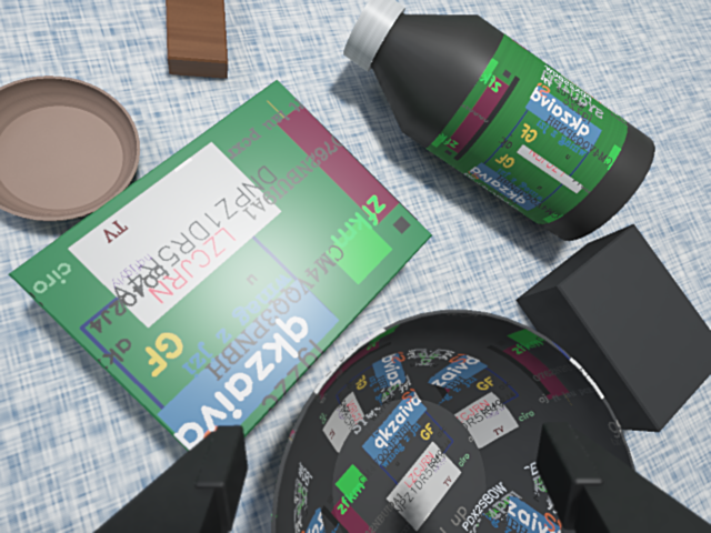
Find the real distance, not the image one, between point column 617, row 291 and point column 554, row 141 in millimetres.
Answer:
71 millimeters
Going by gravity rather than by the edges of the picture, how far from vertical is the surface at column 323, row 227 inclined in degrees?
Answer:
90 deg
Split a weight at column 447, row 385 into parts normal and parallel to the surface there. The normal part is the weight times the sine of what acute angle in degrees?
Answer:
39 deg
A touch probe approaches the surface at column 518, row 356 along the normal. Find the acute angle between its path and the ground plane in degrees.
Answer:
23 deg
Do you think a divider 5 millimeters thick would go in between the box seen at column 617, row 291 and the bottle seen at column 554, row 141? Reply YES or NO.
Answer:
YES
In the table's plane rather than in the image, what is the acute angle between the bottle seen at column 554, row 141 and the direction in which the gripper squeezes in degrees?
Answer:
30 deg
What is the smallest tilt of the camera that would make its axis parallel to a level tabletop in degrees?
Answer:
68 deg
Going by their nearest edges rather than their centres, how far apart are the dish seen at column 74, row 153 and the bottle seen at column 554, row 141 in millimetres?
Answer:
92 millimeters
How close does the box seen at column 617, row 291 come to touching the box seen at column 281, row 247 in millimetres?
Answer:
58 millimeters
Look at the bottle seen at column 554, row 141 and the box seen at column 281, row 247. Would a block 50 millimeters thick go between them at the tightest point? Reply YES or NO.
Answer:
NO
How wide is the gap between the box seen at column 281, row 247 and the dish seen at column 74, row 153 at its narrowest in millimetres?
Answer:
7 millimeters
